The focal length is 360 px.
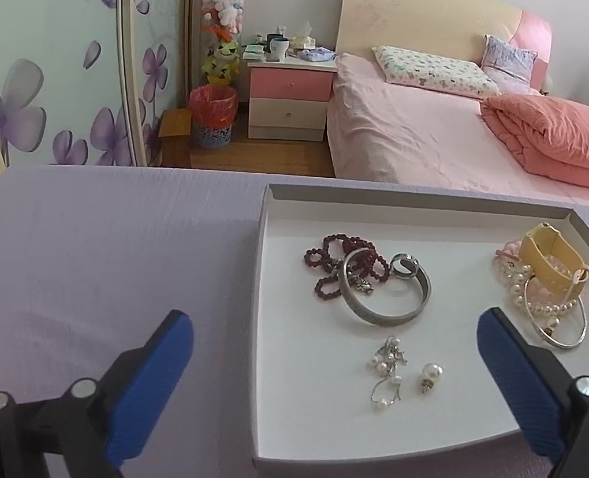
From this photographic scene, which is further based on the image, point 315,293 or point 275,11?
point 275,11

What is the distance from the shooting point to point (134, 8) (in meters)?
1.04

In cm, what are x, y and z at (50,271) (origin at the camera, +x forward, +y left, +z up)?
(23.4, 19.6, -2.8)

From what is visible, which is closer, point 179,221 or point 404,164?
point 179,221

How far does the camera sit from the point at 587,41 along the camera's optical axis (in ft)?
5.43

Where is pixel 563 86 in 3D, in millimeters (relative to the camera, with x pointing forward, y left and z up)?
(1930, -2014, 1148)

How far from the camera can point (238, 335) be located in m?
0.22

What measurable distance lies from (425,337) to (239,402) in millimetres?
126

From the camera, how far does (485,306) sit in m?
0.24

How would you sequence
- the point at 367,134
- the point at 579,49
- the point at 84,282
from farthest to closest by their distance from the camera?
the point at 579,49
the point at 367,134
the point at 84,282

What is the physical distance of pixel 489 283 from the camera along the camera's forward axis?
25.6 cm

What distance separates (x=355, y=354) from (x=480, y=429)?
92 mm

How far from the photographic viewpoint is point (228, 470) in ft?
0.50

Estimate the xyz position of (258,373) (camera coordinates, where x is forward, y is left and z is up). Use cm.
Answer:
(19.5, 2.2, -7.7)

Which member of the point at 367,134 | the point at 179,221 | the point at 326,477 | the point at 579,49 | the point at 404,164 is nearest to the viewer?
the point at 326,477

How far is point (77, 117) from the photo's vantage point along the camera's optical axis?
2.958 feet

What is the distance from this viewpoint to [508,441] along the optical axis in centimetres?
16.0

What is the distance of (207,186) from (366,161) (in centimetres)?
87.3

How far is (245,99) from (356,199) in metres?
1.85

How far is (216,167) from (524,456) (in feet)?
5.53

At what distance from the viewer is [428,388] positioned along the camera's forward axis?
190mm

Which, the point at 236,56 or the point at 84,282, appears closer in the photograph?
the point at 84,282

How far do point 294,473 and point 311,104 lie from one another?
1842 millimetres
